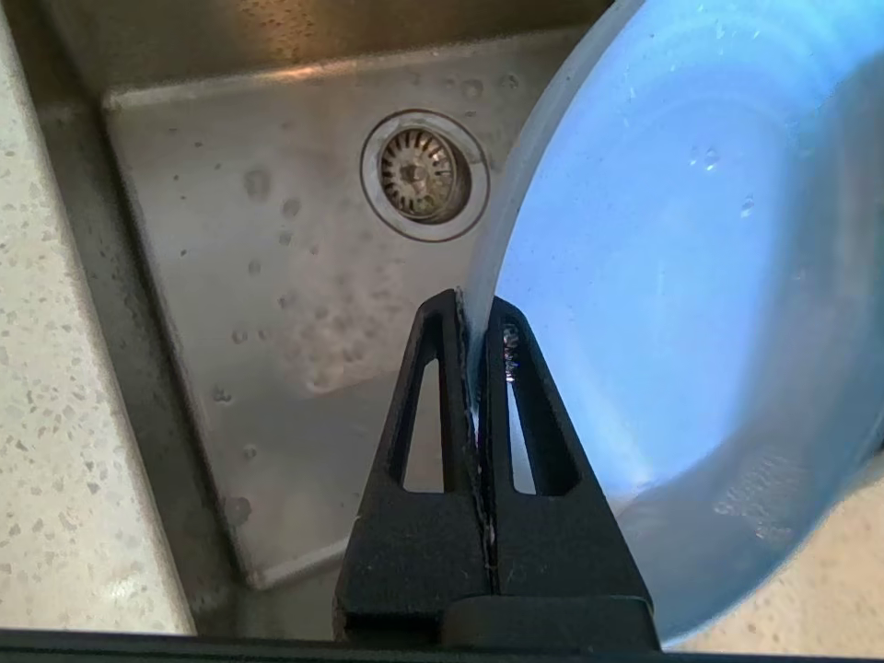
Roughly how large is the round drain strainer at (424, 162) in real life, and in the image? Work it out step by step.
Actual span ≈ 11.3 cm
Endpoints: (424, 111), (424, 240)
Apparent span = 240 - 111 = 129 px
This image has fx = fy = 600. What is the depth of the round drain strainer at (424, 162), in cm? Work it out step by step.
Distance from the camera = focal length × actual span / apparent span = 600 × 11.3 / 129 = 52.6 cm
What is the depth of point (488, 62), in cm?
54.0
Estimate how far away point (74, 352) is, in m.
0.214
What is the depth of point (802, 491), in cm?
20.2
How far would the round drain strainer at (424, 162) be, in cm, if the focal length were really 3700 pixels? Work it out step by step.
Distance from the camera = focal length × actual span / apparent span = 3700 × 11.3 / 129 = 324.1 cm
